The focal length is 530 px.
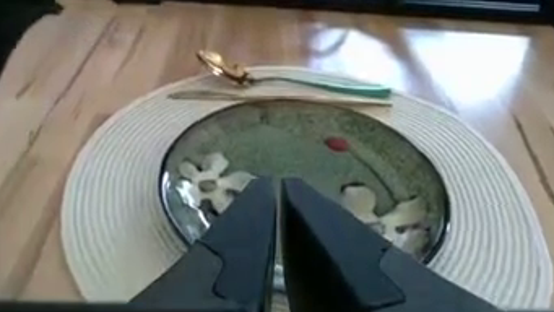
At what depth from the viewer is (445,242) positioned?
15.27 inches

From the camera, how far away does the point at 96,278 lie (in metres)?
0.34

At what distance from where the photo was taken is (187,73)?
551 millimetres

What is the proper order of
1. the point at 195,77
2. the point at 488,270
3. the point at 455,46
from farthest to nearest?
the point at 455,46, the point at 195,77, the point at 488,270

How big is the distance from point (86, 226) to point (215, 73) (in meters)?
0.24

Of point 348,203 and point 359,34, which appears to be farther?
point 359,34

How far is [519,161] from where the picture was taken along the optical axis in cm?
48.2

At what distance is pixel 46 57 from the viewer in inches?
21.83

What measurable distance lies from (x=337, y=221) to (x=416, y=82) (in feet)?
1.71

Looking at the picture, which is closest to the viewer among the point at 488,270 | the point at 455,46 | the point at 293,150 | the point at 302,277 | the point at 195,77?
the point at 302,277

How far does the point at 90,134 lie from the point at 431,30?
0.45 m

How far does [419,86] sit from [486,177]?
15.3 cm

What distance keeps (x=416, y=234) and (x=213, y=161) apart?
159 mm

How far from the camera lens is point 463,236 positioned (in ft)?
1.29

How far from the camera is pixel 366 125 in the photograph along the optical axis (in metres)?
0.46

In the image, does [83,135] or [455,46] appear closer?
[83,135]

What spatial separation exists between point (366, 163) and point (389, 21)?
1.069 ft

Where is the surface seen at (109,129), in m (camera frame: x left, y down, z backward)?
(0.150, -0.024, -0.458)

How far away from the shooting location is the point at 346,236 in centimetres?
7.7

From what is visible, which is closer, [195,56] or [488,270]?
[488,270]

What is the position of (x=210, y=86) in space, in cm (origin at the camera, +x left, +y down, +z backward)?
(6.8, -7.0, -52.8)

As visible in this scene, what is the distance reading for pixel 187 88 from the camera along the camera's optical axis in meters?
0.52

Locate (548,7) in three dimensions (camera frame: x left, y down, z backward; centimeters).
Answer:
(-36.0, -19.9, -72.0)
